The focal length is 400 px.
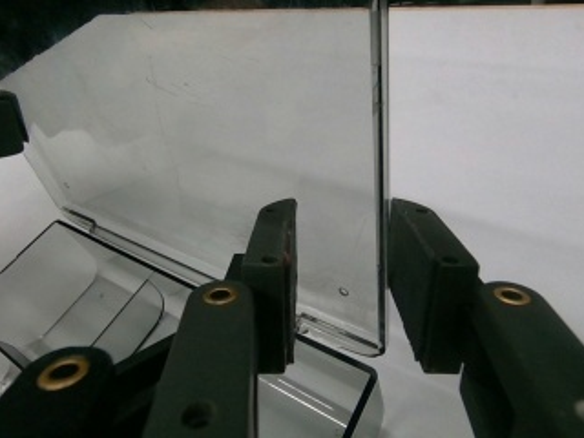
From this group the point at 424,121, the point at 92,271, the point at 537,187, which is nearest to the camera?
the point at 537,187

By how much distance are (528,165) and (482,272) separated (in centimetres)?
7.5

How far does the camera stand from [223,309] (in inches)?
2.64

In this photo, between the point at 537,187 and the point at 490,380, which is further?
the point at 537,187

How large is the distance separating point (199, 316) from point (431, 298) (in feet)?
0.14

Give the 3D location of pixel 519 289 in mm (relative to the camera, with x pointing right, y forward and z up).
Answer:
(40, 68, -13)

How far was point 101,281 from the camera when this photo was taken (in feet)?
0.77

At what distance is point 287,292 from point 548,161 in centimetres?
19.6

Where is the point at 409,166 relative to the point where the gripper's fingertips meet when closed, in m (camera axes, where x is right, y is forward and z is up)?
(0.056, 0.120, 0.037)

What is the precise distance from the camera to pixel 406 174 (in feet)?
0.75

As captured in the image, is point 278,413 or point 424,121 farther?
point 424,121

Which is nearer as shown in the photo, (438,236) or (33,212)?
(438,236)

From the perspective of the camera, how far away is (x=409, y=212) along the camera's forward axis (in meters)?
0.09

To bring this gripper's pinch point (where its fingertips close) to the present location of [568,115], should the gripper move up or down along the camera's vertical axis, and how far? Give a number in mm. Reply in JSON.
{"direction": "up", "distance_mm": 67}

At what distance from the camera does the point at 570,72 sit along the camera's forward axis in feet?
0.81

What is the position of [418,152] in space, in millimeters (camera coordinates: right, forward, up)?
(77, 237, 40)

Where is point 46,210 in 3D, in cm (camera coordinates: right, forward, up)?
(-18.1, 30.0, 0.6)

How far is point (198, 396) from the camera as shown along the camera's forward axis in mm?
50

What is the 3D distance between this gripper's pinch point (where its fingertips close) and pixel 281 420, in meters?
0.09

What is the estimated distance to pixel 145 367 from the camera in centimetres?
6.6

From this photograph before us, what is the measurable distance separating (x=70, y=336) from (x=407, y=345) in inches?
6.83

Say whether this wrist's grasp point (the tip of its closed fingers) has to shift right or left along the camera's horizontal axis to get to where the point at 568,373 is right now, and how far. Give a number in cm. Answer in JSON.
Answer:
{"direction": "right", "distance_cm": 2.2}

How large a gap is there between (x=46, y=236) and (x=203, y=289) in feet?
0.56

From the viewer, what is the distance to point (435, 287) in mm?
72

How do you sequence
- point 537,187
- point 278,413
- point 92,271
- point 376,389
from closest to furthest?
point 376,389, point 278,413, point 537,187, point 92,271

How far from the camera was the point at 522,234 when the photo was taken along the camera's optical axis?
183 mm

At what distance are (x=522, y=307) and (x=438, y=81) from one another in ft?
0.82
